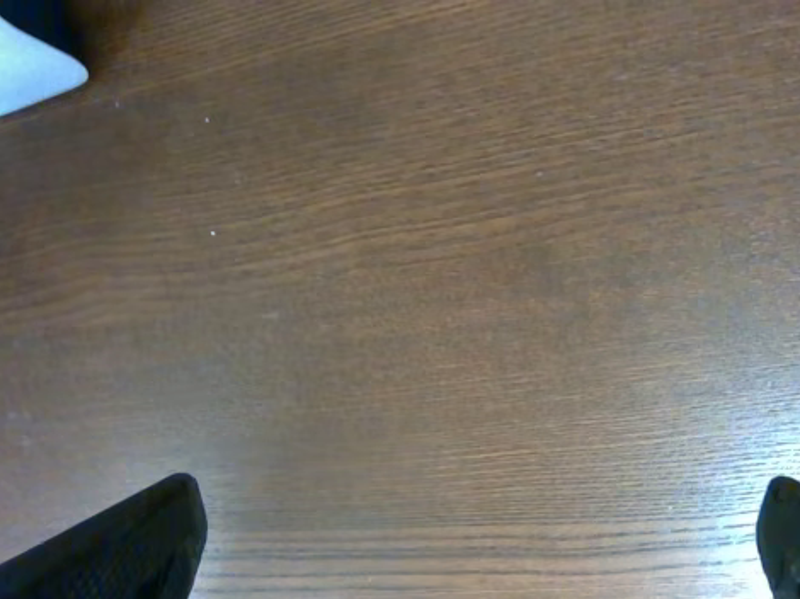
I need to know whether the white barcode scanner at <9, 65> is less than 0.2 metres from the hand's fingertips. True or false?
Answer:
False
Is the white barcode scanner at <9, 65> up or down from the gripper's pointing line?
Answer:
Up
